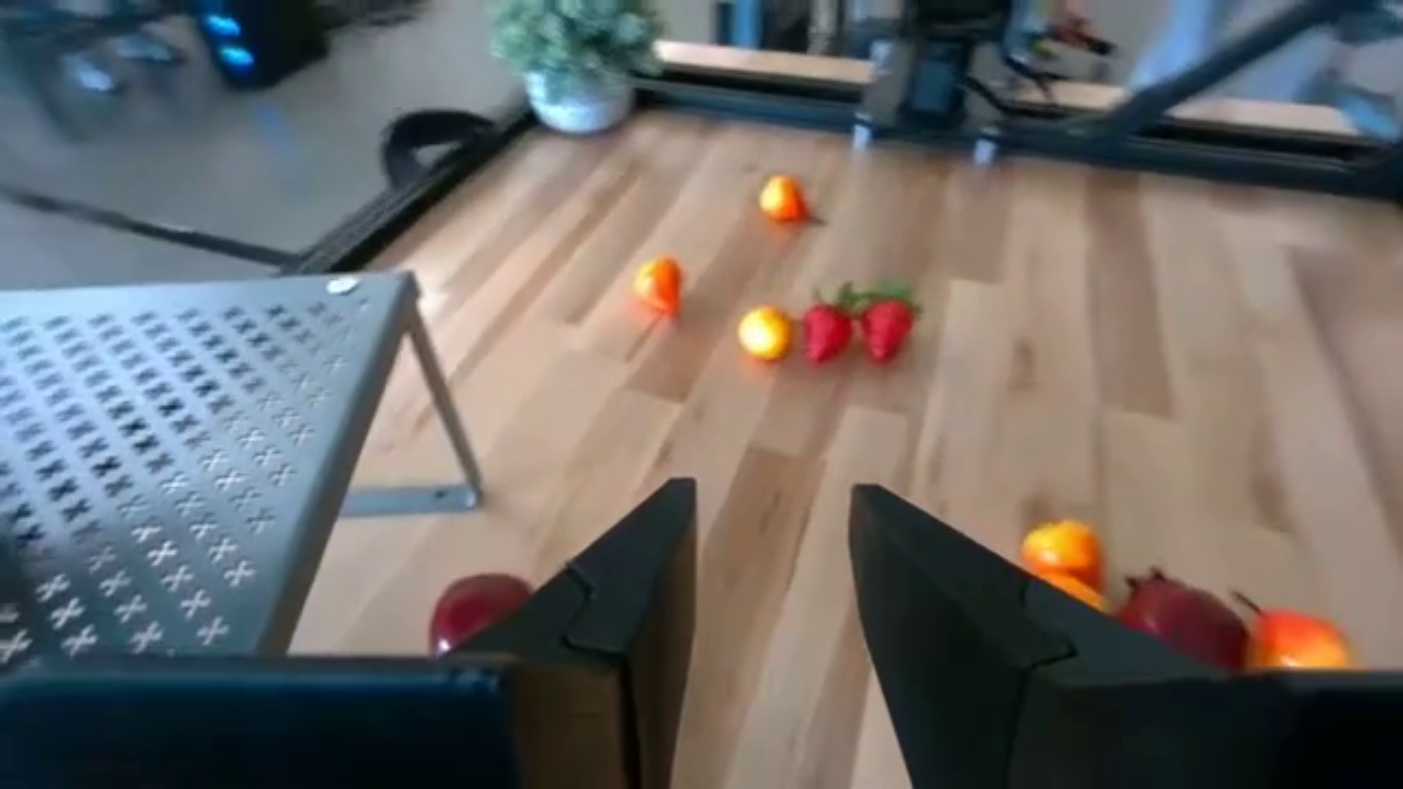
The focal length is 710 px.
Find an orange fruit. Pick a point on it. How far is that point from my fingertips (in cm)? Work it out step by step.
Where the fingertips would meet: pixel (771, 523), depth ≈ 11.0 cm
Orange fruit: pixel (1059, 544), depth ≈ 30.9 cm
Ahead = object depth - fingertip depth = 30.9 - 11.0 = 19.9 cm
Right of the fingertips ≈ 14.5 cm
Down from the fingertips ≈ 4.4 cm
Total distance = sqrt(ahead^2 + right^2 + down^2) = sqrt(19.9^2 + 14.5^2 + 4.4^2) = 25.0 cm
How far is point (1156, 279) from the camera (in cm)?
49.0
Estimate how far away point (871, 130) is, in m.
0.639
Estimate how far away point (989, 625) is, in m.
0.064
